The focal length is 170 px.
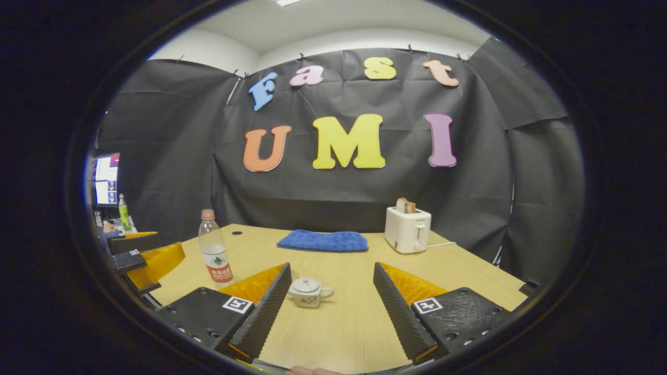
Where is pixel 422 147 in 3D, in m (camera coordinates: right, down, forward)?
(0.408, -0.236, 0.693)

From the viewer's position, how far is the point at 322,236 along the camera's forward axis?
71.5 cm

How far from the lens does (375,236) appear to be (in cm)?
76.6

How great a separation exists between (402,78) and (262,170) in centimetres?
104.7

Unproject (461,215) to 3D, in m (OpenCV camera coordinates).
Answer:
(0.632, 0.139, 0.662)

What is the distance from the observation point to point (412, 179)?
0.73m

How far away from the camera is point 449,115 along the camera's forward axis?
62.7 centimetres

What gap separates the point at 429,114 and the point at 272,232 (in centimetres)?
105.8

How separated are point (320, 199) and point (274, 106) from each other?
76.7cm

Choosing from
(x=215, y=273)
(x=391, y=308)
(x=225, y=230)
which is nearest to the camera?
(x=391, y=308)

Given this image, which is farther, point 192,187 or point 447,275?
point 192,187

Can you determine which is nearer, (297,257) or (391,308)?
(391,308)

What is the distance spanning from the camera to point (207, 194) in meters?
0.92

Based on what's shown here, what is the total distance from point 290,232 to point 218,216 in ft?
2.00

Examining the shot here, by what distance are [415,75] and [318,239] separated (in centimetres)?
117.3

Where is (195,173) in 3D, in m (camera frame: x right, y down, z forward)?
(-0.951, -0.134, 0.830)

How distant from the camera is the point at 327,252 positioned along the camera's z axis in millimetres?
595

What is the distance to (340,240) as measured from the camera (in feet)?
2.19

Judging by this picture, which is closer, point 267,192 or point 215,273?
point 215,273

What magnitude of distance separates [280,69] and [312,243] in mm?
1425

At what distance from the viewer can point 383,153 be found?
0.77 m

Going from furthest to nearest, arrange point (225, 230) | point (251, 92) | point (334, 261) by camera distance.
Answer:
point (251, 92)
point (225, 230)
point (334, 261)

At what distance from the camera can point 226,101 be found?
3.244ft
